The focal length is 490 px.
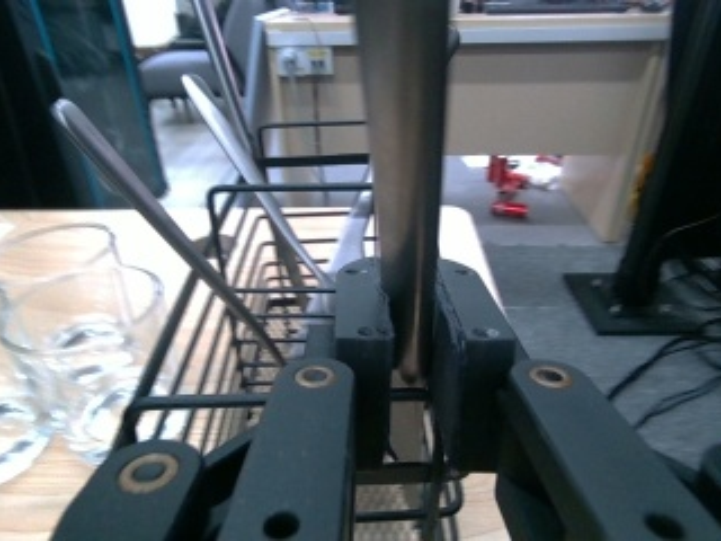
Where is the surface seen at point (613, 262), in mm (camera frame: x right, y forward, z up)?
(867, 1664, 27)

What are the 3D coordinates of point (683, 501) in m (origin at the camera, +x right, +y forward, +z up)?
(0.033, 0.049, -0.023)

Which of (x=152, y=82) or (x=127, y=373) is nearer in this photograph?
(x=127, y=373)

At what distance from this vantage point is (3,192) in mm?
1368

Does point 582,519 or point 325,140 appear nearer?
point 582,519

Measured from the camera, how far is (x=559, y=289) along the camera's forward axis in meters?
1.532

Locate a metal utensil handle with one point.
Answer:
[402, 136]

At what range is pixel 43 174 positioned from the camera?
1386mm

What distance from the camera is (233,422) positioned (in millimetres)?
276

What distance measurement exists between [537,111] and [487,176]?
774 millimetres

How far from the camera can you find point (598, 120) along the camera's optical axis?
1575 mm

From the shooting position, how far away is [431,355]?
0.091 meters

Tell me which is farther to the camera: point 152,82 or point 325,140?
point 152,82

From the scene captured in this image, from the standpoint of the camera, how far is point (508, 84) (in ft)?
5.002

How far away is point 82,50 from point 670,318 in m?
1.980

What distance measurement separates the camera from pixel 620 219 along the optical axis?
1.758m

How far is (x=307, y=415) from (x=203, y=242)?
1.408 feet

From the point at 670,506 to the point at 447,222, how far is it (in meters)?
0.444
